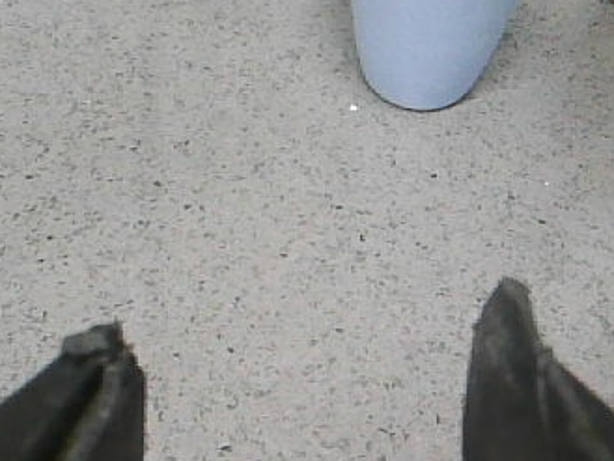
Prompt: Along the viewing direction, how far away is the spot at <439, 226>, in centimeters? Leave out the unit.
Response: 38

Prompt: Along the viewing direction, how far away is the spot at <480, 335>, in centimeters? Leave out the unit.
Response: 12

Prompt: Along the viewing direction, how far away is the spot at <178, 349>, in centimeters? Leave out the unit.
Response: 34

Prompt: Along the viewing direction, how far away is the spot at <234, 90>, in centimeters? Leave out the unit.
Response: 42

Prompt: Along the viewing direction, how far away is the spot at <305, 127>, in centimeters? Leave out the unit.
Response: 41

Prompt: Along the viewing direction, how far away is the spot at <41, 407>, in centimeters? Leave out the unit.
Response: 9

